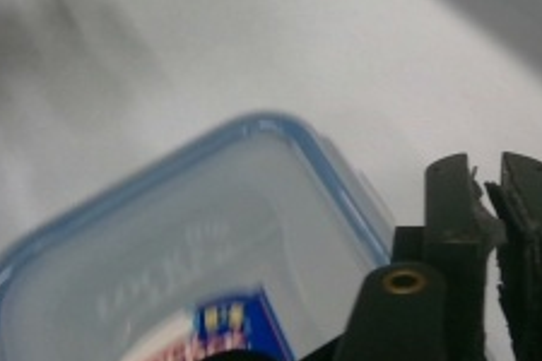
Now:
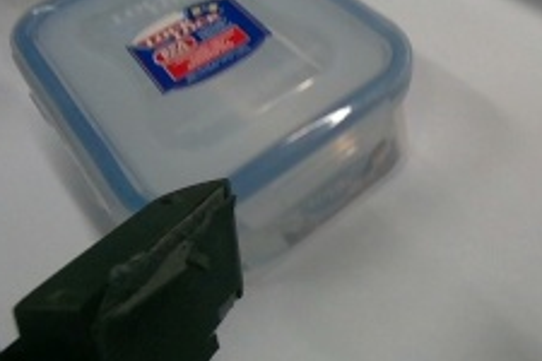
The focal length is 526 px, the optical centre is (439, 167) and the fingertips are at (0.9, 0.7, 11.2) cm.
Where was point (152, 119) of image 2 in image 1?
out of view
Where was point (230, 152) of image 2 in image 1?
out of view
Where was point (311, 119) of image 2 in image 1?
out of view
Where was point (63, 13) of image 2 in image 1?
[35, 270]
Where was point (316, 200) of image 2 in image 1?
out of view
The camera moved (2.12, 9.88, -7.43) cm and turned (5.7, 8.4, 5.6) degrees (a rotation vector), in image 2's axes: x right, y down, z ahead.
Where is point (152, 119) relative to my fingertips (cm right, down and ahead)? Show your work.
Match in image 1: out of view, so can't triangulate
Depth ≈ 14.5 cm
Right of the camera = (x - centre x) * depth / focal length = (152 - 439) * 14.5 / 526 = -7.9 cm
Down from the camera = (y - centre y) * depth / focal length = (119 - 167) * 14.5 / 526 = -1.3 cm
Offset = (right, down, depth) - fingertips = (-7.9, -1.3, 14.5) - (0.9, 0.7, 11.2) = (-8.8, -2.0, 3.3) cm
If I closed now, would that point be between the fingertips? no
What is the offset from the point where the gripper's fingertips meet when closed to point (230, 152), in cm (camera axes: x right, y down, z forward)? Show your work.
Match in image 1: out of view, so can't triangulate
Depth ≈ 13.7 cm
Right of the camera = (x - centre x) * depth / focal length = (230 - 439) * 13.7 / 526 = -5.4 cm
Down from the camera = (y - centre y) * depth / focal length = (152 - 167) * 13.7 / 526 = -0.4 cm
Offset = (right, down, depth) - fingertips = (-5.4, -0.4, 13.7) - (0.9, 0.7, 11.2) = (-6.3, -1.1, 2.5) cm
If I closed now, would that point be between the fingertips? no
